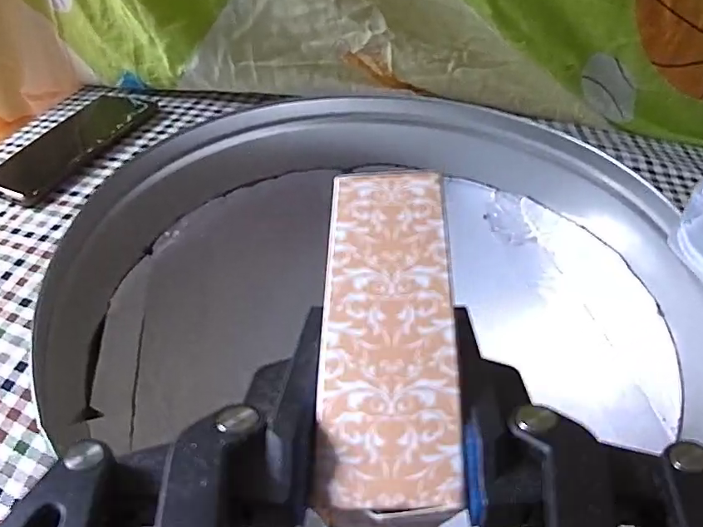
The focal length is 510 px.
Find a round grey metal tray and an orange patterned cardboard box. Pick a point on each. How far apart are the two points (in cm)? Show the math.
Round grey metal tray: at (186, 278), depth ≈ 23.0 cm
Orange patterned cardboard box: at (390, 480), depth ≈ 7.3 cm
Difference in the image plane ≈ 9.7 cm
Depth difference = 23.0 - 7.3 = 15.7 cm
Total distance = sqrt(difference in the image plane^2 + depth difference^2) = sqrt(9.7^2 + 15.7^2) = 18.5 cm
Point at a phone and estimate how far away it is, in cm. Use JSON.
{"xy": [99, 124], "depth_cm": 36.6}
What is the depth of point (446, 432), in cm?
7.8
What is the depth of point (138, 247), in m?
0.228
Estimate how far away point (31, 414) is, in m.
0.161
